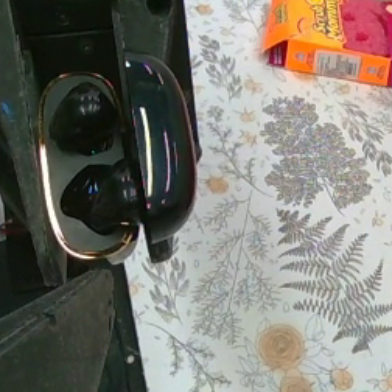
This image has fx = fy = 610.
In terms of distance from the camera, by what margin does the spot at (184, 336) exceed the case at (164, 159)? around 36.3 centimetres
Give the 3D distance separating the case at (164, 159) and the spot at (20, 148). around 4.9 centimetres
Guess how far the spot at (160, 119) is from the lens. around 15.8 centimetres
